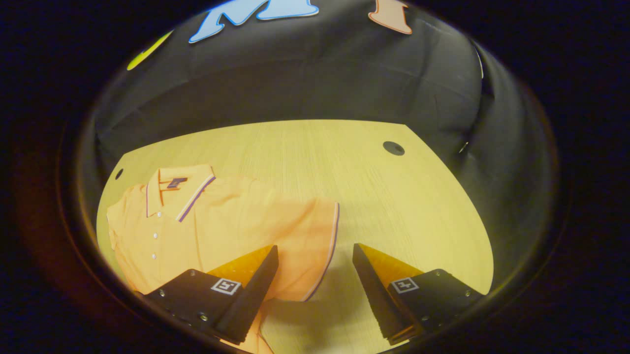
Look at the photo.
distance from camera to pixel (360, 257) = 123 mm.
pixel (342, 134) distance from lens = 325 mm.
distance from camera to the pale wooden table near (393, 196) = 216 mm.
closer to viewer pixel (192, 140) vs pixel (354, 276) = Pixel (354, 276).
